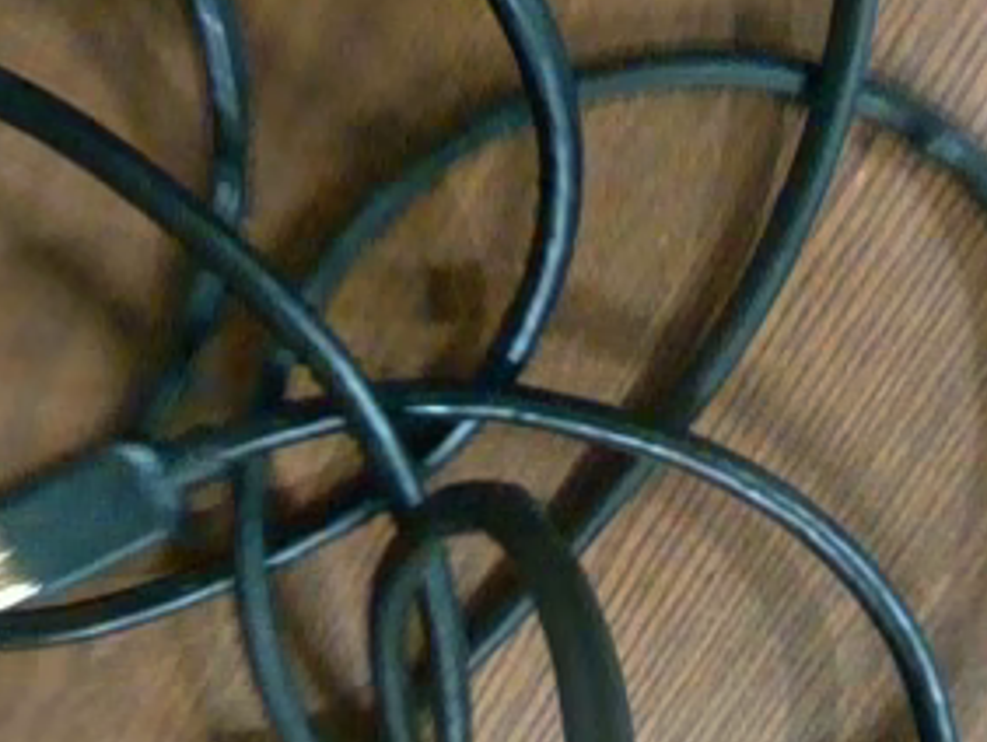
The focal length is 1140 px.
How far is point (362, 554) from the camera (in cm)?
16.9
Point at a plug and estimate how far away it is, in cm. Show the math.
Position in the image: (96, 512)
Edge pixels: (36, 476), (86, 576)
Apparent size = √((86 - 36)² + (576 - 476)²) = 112 px
Physical size ≈ 1.4 cm
Depth = focal length × physical size / apparent size = 1140 × 1.4 / 112 = 14.2 cm
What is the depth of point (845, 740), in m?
0.181
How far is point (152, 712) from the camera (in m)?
0.174
